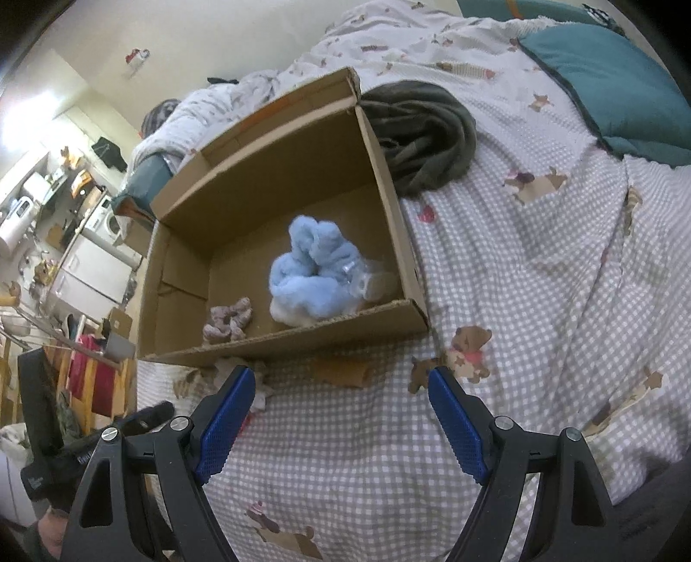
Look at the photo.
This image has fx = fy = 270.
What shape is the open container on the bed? It is rectangular.
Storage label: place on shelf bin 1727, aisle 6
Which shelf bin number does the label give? The label gives shelf bin 1727.
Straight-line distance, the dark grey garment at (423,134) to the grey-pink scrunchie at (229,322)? Just about 31.3cm.
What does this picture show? A gripper with blue pads reaches over a bed with patterned bedding, where an open cardboard box holds a fluffy blue item and a small scrunched piece of fabric, with a cluttered kitchen area in the background.
